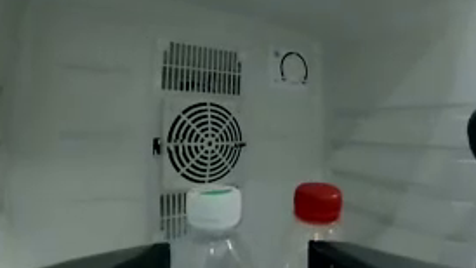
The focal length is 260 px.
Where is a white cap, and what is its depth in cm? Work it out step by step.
Location: (212, 207)
Edges: (186, 208), (240, 208)
Span in the image = 240 − 186 = 54 px
Actual span ≈ 3.0 cm
Distance = focal length × actual span ÷ span in the image = 260 × 3.0 ÷ 54 = 14.4 cm
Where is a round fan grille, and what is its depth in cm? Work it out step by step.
Location: (205, 134)
Edges: (167, 143), (244, 143)
Span in the image = 244 − 167 = 77 px
Actual span ≈ 8.0 cm
Distance = focal length × actual span ÷ span in the image = 260 × 8.0 ÷ 77 = 27.0 cm
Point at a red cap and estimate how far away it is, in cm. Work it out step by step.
Location: (317, 202)
Edges: (294, 203), (341, 203)
Span in the image = 341 − 294 = 47 px
Actual span ≈ 3.0 cm
Distance = focal length × actual span ÷ span in the image = 260 × 3.0 ÷ 47 = 16.6 cm
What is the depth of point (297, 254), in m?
0.164
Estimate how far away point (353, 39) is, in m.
0.313
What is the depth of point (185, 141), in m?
0.243
